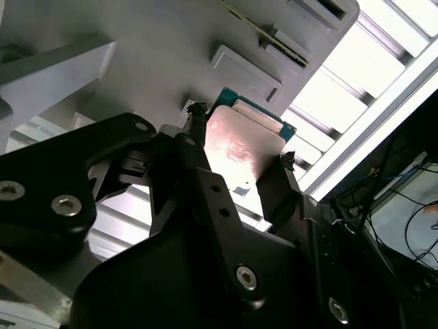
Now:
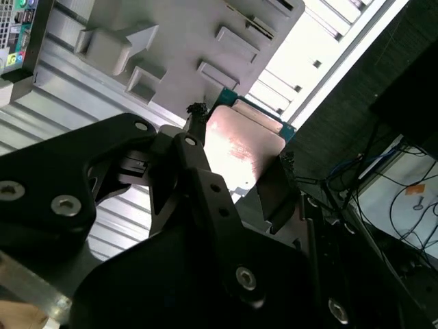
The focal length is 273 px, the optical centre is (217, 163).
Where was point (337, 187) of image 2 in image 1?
[347, 204]
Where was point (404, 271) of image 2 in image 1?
[417, 291]
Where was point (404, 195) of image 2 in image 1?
[422, 214]
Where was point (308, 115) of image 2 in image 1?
[349, 171]
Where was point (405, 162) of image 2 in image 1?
[424, 180]
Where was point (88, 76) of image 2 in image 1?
hidden
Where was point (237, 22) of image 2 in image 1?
[247, 37]
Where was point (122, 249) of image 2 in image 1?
hidden
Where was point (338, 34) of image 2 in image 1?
[405, 54]
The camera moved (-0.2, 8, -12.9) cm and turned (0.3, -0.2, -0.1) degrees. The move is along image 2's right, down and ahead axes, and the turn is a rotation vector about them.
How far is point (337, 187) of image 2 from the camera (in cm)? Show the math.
Match in image 1: (347, 204)
Lens distortion: small
Without the rotation = (347, 204) rotated by (-0.3, 0.2, 0.1) degrees = (348, 206)
Parallax in y = 206 − 187 = 19 px
Pixels from centre = 206 − 163 = 43 px
Depth = (focal length × move down − pixels from centre × move ahead) / parallax = (273 × 8 − 43 × (-12.9)) / 19 = (2184 − (-554.7)) / 19 = 2738.7 / 19 = 144.1 cm
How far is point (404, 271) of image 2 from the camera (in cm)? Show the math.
Match in image 1: (417, 291)
Lens distortion: small
Without the rotation = (417, 291) rotated by (-0.3, 0.2, 0.1) degrees = (419, 293)
Parallax in y = 293 − 271 = 22 px
Pixels from centre = 293 − 163 = 130 px
Depth = (focal length × move down − pixels from centre × move ahead) / parallax = (273 × 8 − 130 × (-12.9)) / 22 = (2184 − (-1677)) / 22 = 3861 / 22 = 175.5 cm
